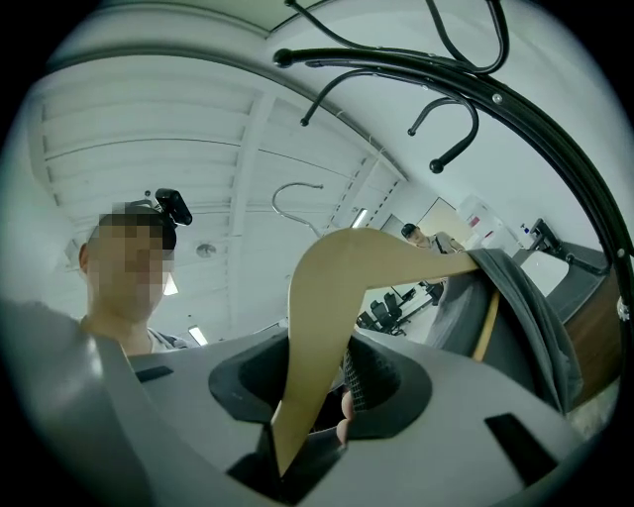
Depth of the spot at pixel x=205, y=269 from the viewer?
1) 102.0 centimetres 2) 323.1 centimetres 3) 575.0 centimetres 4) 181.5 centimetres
4) 181.5 centimetres

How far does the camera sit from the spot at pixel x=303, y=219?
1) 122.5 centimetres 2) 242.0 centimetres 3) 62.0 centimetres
2) 242.0 centimetres

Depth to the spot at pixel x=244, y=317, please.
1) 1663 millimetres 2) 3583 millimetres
2) 3583 millimetres

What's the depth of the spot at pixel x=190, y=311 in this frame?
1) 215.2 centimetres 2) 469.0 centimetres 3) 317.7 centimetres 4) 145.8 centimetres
1) 215.2 centimetres

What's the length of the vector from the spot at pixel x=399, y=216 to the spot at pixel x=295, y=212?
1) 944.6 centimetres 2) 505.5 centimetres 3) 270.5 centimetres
3) 270.5 centimetres

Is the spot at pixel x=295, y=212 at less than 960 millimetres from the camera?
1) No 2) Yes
1) No

